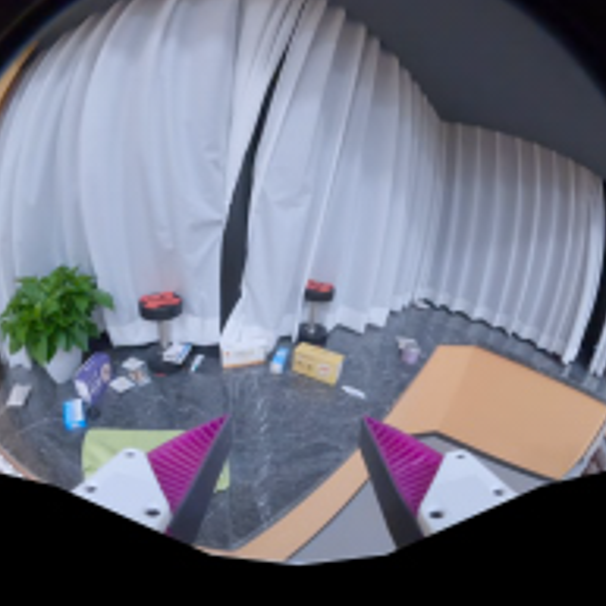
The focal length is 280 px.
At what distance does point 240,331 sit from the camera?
1042 millimetres

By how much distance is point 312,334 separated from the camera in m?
1.250

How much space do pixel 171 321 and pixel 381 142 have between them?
1.188 meters

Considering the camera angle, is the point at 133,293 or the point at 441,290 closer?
the point at 133,293

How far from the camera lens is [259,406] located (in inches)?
32.22

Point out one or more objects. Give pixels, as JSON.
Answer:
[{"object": "potted plant", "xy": [58, 309]}]

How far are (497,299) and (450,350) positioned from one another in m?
0.758

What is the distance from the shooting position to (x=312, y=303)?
4.056 feet

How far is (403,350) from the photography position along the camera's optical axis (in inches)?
49.15

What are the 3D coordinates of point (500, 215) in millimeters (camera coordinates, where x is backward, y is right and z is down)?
(-1577, 1482, -680)

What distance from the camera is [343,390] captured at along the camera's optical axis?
947mm

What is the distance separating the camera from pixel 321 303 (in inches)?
49.85

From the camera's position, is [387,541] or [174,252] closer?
[174,252]

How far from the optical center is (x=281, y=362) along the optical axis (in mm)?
1009

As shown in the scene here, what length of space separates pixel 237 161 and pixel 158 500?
2.948 ft

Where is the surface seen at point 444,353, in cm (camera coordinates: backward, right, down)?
(-143.7, 82.7, 28.4)

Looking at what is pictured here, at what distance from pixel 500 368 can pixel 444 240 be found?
3.551ft
